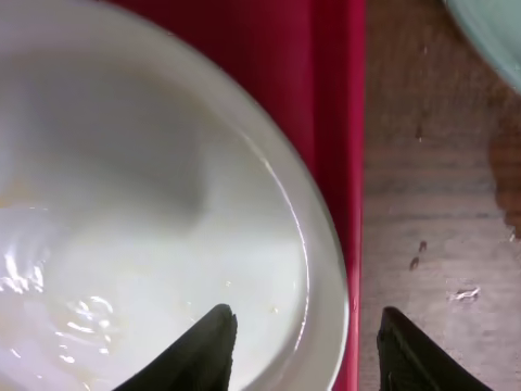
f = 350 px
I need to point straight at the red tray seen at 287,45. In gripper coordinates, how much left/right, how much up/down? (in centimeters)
left by 0.6 centimeters / up by 6.8 centimeters

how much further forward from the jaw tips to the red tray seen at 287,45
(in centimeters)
around 4.8 centimeters

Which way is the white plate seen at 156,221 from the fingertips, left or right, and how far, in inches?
left by 2.2 inches

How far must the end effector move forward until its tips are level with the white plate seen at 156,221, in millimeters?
around 42 millimeters

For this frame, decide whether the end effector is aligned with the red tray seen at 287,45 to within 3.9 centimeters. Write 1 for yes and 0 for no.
0

